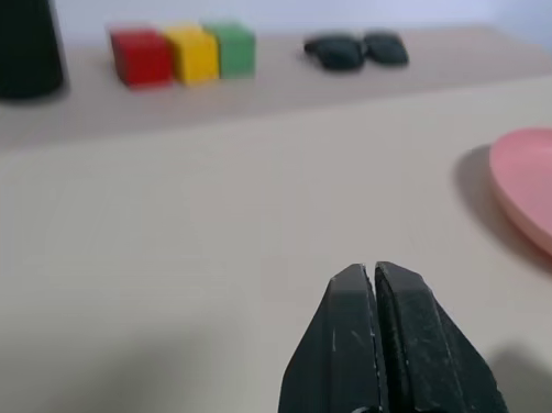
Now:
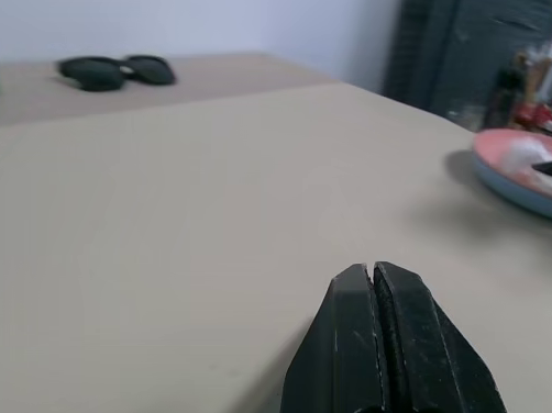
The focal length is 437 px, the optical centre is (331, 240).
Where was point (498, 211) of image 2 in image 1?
out of view
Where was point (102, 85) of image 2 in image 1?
[342, 64]
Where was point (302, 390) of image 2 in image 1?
on the gripper
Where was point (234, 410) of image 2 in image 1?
out of view
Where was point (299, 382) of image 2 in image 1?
on the gripper
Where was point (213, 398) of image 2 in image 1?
out of view
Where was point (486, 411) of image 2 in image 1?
on the gripper
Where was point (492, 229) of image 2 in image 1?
out of view
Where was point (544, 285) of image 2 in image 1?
out of view
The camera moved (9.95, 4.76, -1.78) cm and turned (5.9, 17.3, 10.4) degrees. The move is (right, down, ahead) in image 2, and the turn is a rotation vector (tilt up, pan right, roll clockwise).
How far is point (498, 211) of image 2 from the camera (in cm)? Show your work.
Same point in image 1: out of view, so can't triangulate
Estimated depth ≈ 40.7 cm
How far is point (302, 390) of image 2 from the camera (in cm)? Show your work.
Same point in image 1: it moves with the camera, so can't triangulate
Estimated depth ≈ 6.2 cm
